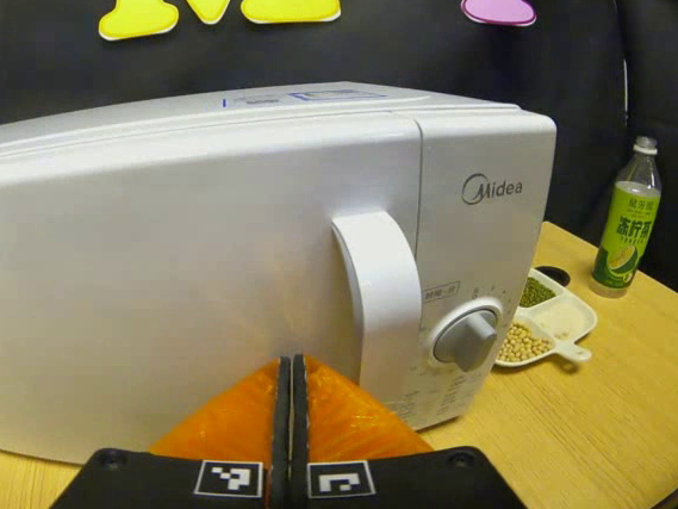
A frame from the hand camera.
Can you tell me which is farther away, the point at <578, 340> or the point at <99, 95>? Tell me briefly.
The point at <99, 95>, by depth.

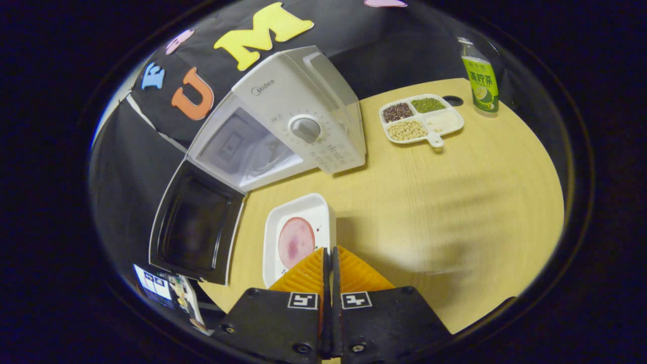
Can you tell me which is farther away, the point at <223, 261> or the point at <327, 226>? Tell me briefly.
The point at <223, 261>, by depth.

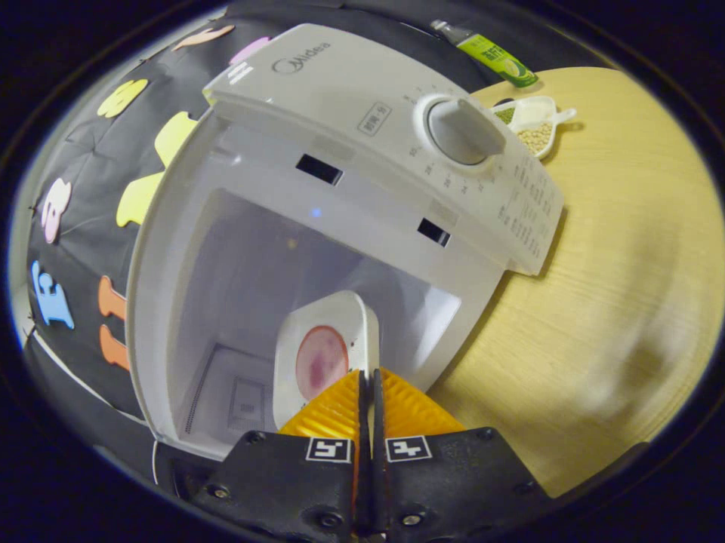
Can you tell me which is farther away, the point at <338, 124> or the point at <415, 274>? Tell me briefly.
The point at <415, 274>, by depth.

